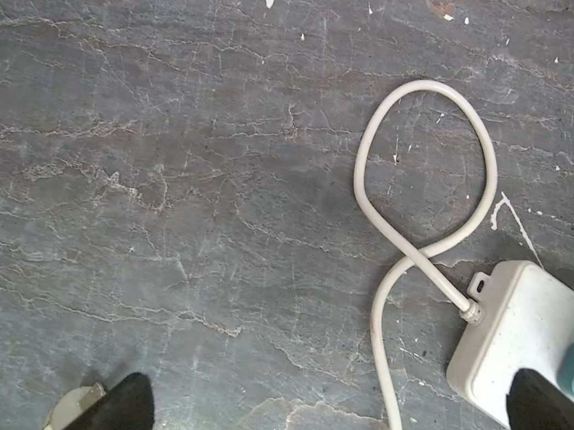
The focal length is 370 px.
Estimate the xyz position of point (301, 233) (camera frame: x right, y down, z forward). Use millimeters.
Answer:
(10, 10, 224)

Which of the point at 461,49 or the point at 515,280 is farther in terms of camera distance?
the point at 461,49

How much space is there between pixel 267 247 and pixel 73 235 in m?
0.108

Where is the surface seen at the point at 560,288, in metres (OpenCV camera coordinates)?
(0.153, 0.038, 0.189)

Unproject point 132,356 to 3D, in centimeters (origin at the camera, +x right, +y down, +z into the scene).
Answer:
(-8.1, 7.0, 21.5)

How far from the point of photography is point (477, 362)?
18.9 centimetres

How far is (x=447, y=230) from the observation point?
8.83 inches

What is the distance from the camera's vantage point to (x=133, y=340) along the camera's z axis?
216 mm

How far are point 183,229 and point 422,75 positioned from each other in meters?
0.183

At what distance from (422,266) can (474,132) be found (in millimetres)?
97

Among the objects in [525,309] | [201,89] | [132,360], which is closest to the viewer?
[525,309]

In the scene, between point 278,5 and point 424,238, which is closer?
point 424,238

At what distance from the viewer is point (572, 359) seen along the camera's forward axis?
0.182 meters

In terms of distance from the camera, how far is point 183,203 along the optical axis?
227mm

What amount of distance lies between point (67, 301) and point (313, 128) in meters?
0.166

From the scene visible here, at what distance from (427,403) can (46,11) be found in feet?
1.062

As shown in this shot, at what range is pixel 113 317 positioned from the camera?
0.714 ft

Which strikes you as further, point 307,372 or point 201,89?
point 201,89

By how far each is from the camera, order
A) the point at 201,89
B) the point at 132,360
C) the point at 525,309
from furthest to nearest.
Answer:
the point at 201,89 > the point at 132,360 > the point at 525,309

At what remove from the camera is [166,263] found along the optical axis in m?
0.222

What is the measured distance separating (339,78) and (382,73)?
0.030m

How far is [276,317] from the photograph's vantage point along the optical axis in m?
0.217

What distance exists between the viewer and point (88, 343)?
21.6cm
